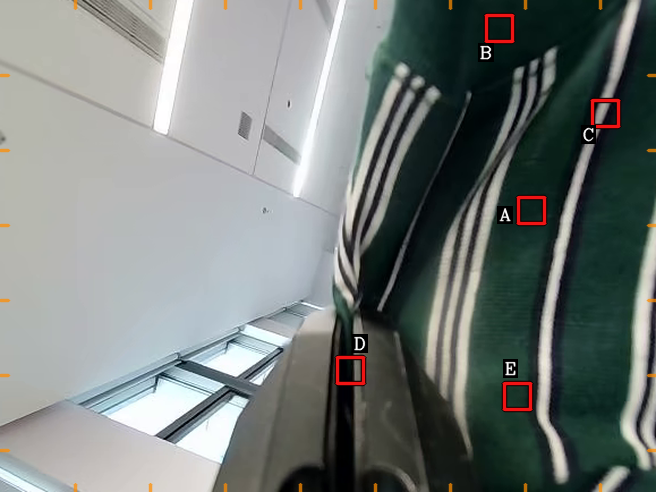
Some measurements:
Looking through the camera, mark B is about 3.1 inches away.
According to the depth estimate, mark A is 3.1 inches from the camera.
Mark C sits 2.9 inches from the camera.
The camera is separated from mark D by 2.9 inches.
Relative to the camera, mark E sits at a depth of 2.9 inches.
